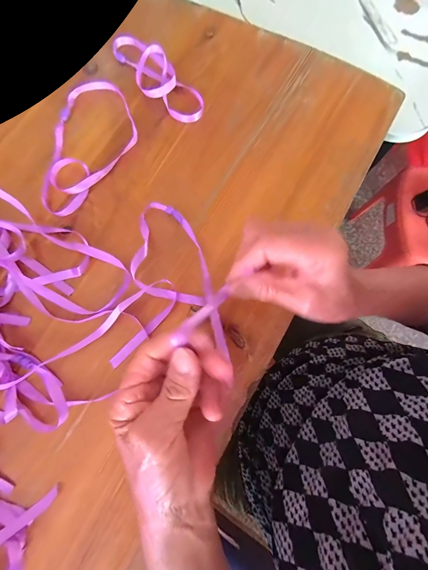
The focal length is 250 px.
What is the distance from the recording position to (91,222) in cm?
30.2

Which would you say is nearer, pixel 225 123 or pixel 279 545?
pixel 279 545

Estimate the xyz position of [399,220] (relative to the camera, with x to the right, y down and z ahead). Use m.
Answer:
(0.565, -0.197, 0.777)

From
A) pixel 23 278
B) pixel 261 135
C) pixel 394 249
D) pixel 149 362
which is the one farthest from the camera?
pixel 394 249

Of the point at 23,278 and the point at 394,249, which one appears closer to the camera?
the point at 23,278

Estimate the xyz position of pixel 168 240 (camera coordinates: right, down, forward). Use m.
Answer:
(-0.052, -0.052, 0.296)

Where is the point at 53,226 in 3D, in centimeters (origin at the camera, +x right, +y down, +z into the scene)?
(-18.9, -7.0, 30.1)

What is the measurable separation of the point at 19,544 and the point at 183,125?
467 millimetres

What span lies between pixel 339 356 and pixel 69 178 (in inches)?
15.81

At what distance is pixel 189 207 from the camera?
0.312 m

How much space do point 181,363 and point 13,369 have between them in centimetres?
21.1

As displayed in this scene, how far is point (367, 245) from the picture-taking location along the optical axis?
3.542 ft

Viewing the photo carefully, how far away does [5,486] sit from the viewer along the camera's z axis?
0.241m

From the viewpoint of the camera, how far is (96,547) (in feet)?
0.797

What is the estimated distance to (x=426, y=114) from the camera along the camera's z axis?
0.375 metres

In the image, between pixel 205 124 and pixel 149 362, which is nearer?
pixel 149 362

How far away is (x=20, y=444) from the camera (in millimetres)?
253

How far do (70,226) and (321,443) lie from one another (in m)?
0.352

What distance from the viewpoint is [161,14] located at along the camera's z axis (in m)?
0.369

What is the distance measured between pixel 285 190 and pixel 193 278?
0.154 metres

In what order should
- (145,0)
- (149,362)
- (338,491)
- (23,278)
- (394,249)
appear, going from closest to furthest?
(149,362) < (338,491) < (23,278) < (145,0) < (394,249)

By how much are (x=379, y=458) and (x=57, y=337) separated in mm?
331

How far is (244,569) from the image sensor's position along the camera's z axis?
0.277 metres
